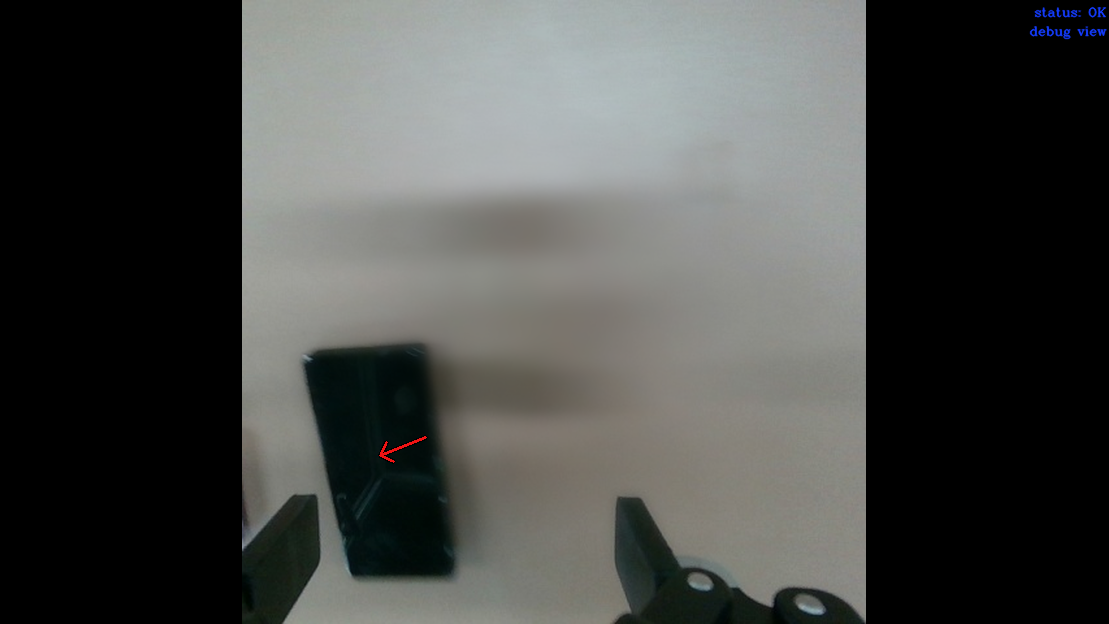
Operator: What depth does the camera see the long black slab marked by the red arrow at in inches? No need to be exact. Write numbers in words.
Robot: Twelve inches
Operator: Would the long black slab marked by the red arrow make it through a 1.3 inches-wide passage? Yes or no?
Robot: No
